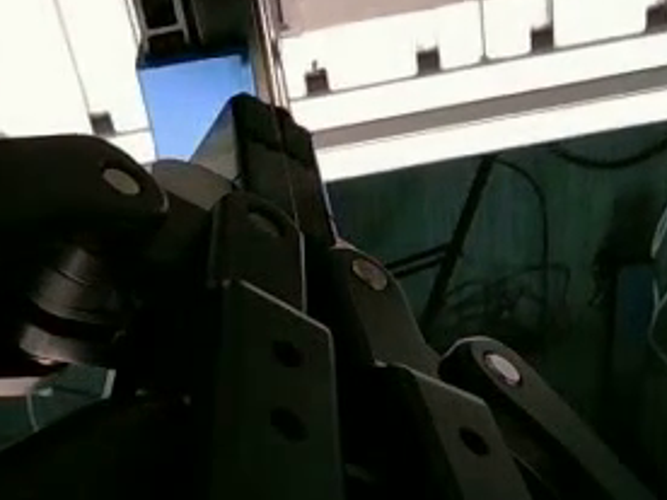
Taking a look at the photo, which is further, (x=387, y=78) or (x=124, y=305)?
(x=387, y=78)

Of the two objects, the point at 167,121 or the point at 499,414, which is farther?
the point at 167,121

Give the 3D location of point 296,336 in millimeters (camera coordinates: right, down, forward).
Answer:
(-4, 9, 99)

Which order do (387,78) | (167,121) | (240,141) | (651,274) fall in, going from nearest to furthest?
(240,141), (167,121), (387,78), (651,274)

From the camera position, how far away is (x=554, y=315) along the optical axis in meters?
1.508

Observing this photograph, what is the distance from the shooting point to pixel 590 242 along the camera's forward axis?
144.3cm

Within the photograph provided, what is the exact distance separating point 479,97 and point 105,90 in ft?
0.448

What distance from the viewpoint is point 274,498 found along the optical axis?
0.076 metres

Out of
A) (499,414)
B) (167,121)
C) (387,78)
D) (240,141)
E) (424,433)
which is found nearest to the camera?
(424,433)

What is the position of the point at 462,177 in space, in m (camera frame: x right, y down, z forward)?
(0.172, -0.099, 1.339)

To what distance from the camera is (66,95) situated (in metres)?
0.336

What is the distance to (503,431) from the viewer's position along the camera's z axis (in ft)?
0.383

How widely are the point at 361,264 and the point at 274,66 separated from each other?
0.063 meters

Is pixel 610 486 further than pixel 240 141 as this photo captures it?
No

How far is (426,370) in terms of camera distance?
0.118 m

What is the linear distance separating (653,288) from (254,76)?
1412 millimetres

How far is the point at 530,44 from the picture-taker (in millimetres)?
349

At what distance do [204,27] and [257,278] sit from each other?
0.245 feet

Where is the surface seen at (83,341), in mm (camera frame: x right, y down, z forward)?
(-29, 11, 109)

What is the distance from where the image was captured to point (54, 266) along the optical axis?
10.5 cm

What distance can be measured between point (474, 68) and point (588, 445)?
0.250 meters

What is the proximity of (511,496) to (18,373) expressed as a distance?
0.177ft

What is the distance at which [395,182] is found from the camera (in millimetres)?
1330
